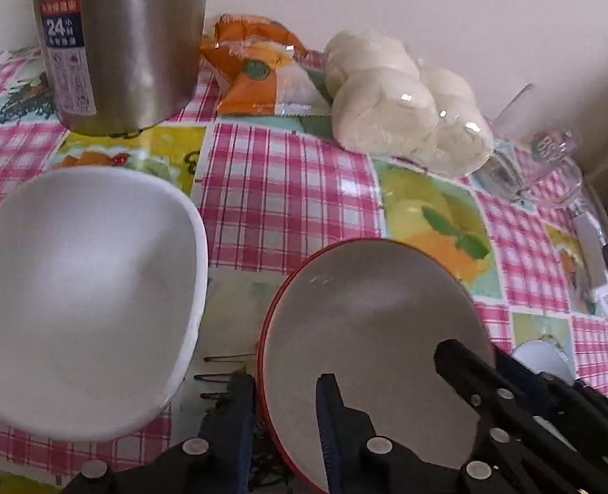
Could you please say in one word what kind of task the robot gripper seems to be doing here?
Manipulation
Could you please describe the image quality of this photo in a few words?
Slightly soft and grainy
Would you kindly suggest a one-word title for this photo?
Tabletop
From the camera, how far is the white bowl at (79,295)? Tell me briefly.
0.144 m, roughly.
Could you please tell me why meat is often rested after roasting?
To help it keep its juices
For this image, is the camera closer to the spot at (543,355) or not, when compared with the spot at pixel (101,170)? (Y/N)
N.
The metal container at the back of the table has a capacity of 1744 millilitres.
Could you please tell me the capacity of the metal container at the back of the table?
The metal container has a capacity of 1744 millilitres.
